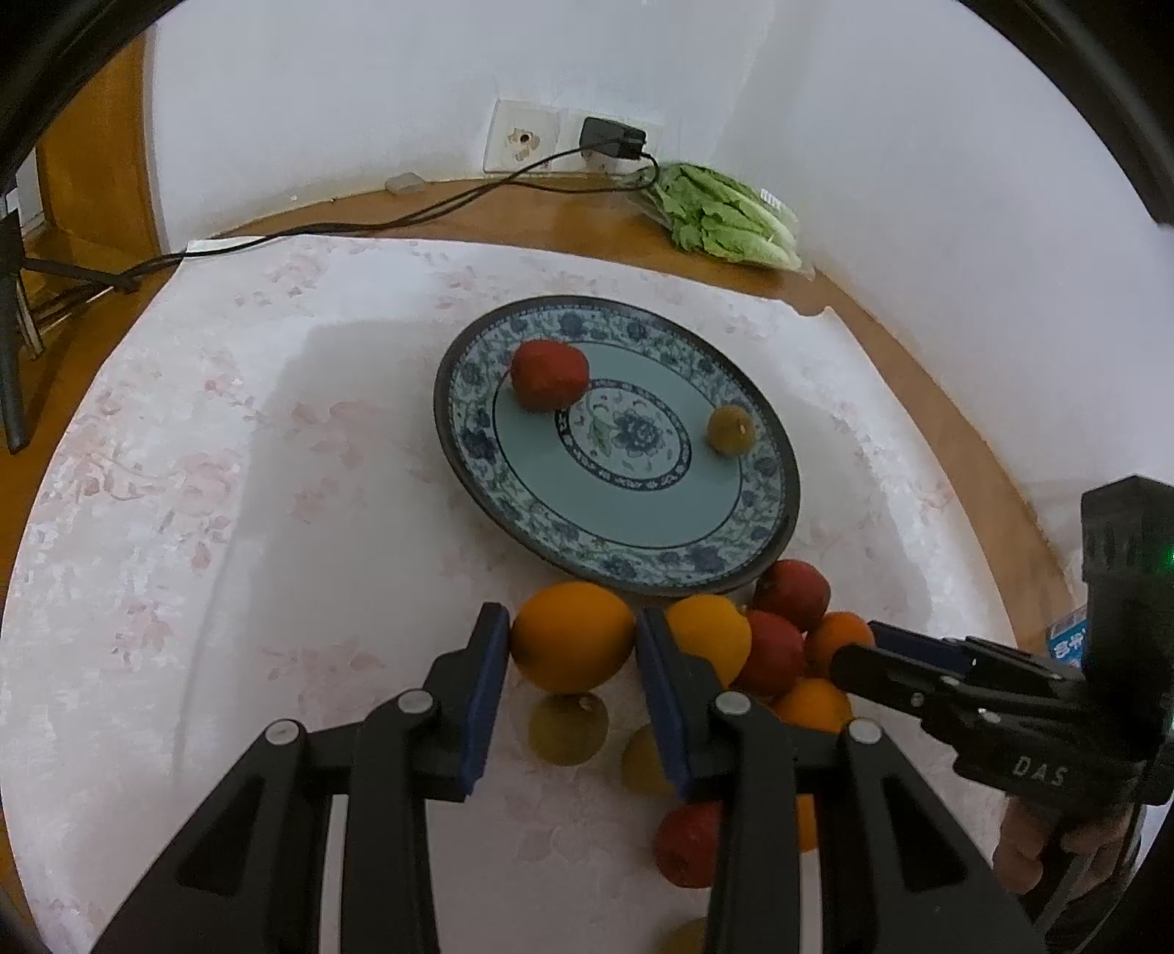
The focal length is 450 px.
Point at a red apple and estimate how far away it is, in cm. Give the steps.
Pixel: (549, 373)
Edges: (509, 376), (589, 376)
Size in pixels = 589 - 509 = 80 px
Actual size ≈ 3.4 cm
Depth = focal length · actual size / size in pixels = 450 · 3.4 / 80 = 19.1 cm
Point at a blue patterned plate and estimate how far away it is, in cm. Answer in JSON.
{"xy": [764, 529], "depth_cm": 18.7}
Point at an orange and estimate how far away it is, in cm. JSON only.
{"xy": [573, 637], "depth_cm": 11.2}
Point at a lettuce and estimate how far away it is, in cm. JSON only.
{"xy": [723, 221], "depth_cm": 37.9}
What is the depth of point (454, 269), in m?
0.265
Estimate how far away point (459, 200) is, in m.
0.339
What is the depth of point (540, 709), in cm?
12.1
